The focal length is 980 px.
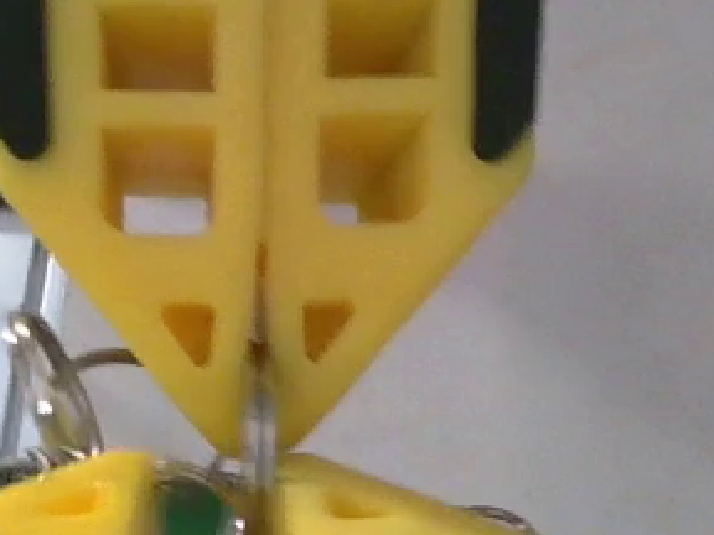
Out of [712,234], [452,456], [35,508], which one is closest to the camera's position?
[35,508]

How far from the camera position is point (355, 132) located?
9.1 cm

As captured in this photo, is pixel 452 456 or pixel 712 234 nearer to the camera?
pixel 452 456

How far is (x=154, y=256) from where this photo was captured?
0.286 ft

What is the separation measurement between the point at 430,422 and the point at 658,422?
0.109m

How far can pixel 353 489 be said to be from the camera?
0.087 metres

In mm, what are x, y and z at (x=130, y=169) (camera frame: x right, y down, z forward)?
(-22, -9, 92)

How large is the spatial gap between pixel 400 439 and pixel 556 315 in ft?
0.336

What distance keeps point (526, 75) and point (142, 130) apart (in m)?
0.035

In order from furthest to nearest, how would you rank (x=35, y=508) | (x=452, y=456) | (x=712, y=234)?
(x=712, y=234), (x=452, y=456), (x=35, y=508)

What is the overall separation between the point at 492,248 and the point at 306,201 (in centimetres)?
43.2

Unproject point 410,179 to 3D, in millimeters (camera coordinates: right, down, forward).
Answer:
(5, -8, 94)

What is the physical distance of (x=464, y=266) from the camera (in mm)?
508

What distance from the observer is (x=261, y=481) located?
9.4 cm

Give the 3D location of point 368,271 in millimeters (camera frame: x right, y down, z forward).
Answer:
(1, 0, 91)

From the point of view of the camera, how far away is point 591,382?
50.0 cm

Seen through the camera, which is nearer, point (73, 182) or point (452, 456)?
point (73, 182)

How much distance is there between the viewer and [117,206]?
0.293 feet

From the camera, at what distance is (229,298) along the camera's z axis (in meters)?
0.089

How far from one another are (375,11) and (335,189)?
1.9 cm

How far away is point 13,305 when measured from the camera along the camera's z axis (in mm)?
457

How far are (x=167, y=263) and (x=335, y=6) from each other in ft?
0.091

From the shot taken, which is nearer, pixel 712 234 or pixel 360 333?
pixel 360 333
